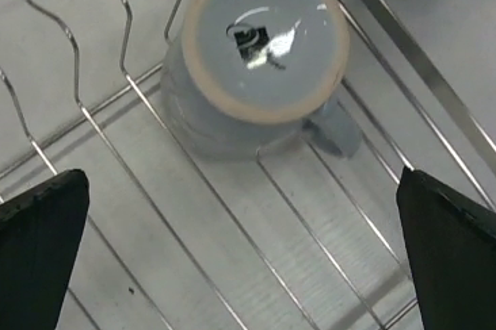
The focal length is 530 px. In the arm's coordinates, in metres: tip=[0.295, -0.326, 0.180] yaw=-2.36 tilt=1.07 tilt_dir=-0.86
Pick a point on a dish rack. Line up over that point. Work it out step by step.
Dish rack: pixel (271, 265)
Spot straight below the gripper: (211, 225)
Gap right in the picture ≈ 0.035 m
Gap up in the picture ≈ -0.022 m
Picture right, in the arm's axes = (cos(yaw), sin(yaw)) = (cos(-2.36), sin(-2.36)) = (-0.710, -0.704)
Picture up, in the arm's axes = (-sin(yaw), cos(yaw)) = (0.704, -0.710)
Move = gap right · picture right + gap up · picture up = 0.035 · (-0.710, -0.704) + (-0.022) · (0.704, -0.710) = (-0.040, -0.009) m
New position = tip + move = (0.295, -0.326) + (-0.040, -0.009) = (0.255, -0.335) m
Length of the move = √((-0.040)² + (-0.009)²) = 0.041 m
Lined up before the move (within 0.02 m)? 0.041 ≥ 0.02, so no
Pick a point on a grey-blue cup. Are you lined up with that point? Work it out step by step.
Grey-blue cup: pixel (256, 58)
Spot straight below the gripper: (211, 225)
Gap right in the picture ≈ 0.010 m
Gap up in the picture ≈ 0.060 m
Picture right, in the arm's axes = (cos(yaw), sin(yaw)) = (cos(-2.36), sin(-2.36)) = (-0.710, -0.704)
Picture up, in the arm's axes = (-sin(yaw), cos(yaw)) = (0.704, -0.710)
Move = gap right · picture right + gap up · picture up = 0.010 · (-0.710, -0.704) + 0.060 · (0.704, -0.710) = (0.035, -0.050) m
New position = tip + move = (0.295, -0.326) + (0.035, -0.050) = (0.330, -0.376) m
Length of the move = √(0.035² + (-0.050)²) = 0.061 m
Lined up (within 0.02 m)? 0.061 ≥ 0.02, so no
